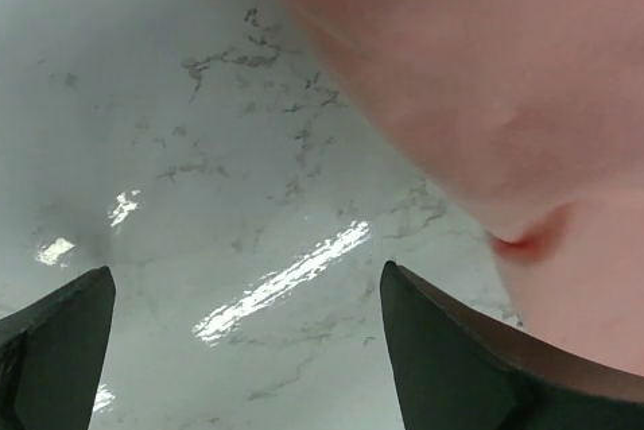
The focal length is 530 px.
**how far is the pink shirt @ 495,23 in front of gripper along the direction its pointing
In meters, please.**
~0.036 m

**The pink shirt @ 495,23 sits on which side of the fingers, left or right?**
right

